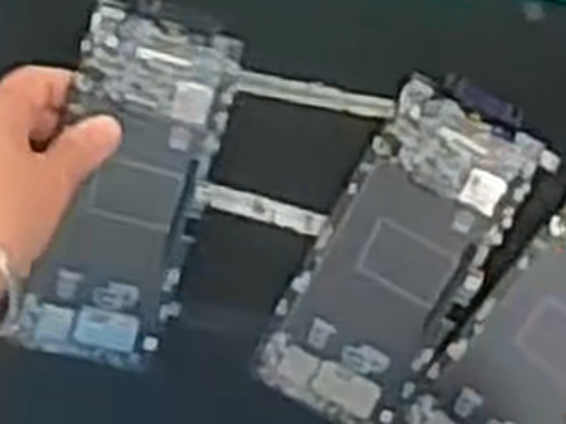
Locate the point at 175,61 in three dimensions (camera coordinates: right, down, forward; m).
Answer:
(-0.048, -0.067, 0.647)

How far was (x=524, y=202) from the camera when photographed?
668 millimetres

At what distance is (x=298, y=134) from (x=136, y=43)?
8.6 cm

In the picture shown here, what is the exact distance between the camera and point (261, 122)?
2.174 feet

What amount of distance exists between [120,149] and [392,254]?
5.21 inches

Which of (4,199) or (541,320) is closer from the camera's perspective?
(4,199)

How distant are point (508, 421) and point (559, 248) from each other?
0.268 feet

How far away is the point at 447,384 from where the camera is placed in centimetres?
66.2

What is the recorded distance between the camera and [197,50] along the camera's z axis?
650mm

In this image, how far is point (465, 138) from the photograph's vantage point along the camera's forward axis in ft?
2.197

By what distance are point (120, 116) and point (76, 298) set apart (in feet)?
0.274

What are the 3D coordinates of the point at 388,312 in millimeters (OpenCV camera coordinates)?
(48, 46, 665)

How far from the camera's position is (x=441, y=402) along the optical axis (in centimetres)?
66.1

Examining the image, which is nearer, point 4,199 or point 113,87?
point 4,199

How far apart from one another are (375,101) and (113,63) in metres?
0.126

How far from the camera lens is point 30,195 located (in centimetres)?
57.0

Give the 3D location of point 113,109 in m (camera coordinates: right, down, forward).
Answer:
(-0.075, -0.045, 0.639)

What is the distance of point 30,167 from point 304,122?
14.4 cm

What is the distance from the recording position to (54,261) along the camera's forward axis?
0.643 meters

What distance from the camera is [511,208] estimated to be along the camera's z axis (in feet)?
2.189
